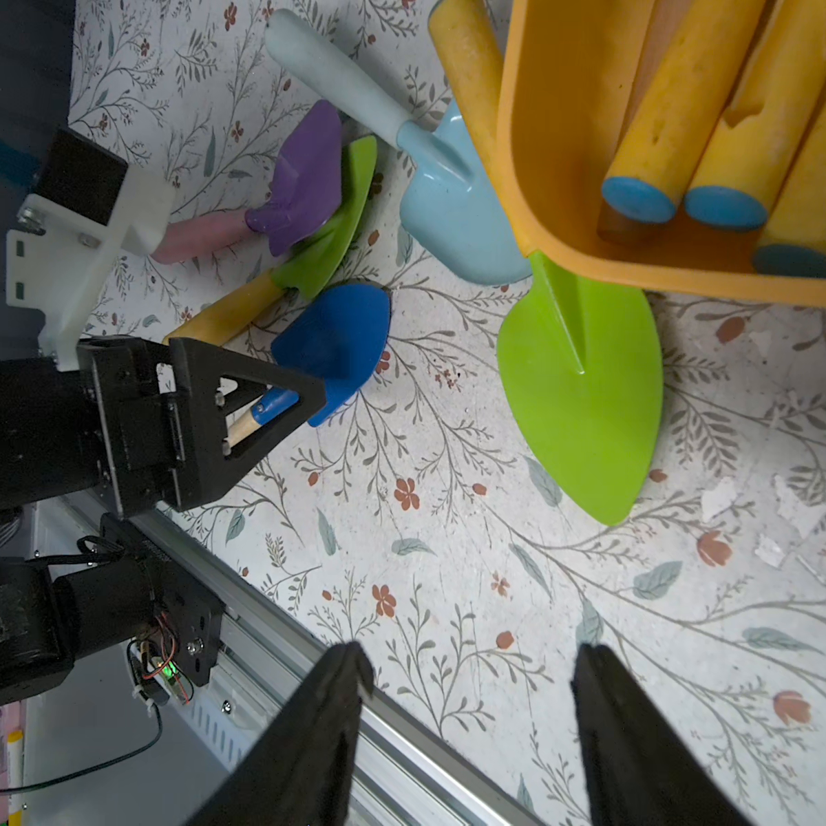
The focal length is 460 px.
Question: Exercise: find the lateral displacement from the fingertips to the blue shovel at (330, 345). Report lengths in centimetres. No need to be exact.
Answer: Left 9 centimetres.

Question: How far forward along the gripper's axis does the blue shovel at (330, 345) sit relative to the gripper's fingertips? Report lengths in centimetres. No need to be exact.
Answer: 21 centimetres.

